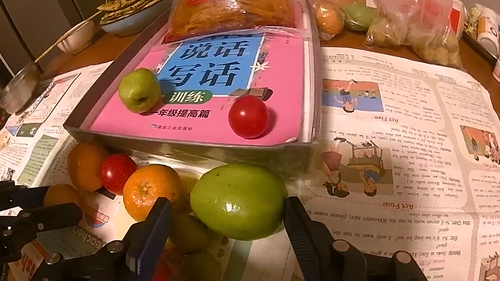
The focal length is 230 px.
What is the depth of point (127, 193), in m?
0.129
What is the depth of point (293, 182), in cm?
14.5
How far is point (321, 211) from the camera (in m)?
0.128
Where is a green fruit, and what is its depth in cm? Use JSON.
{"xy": [238, 201], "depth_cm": 10.8}
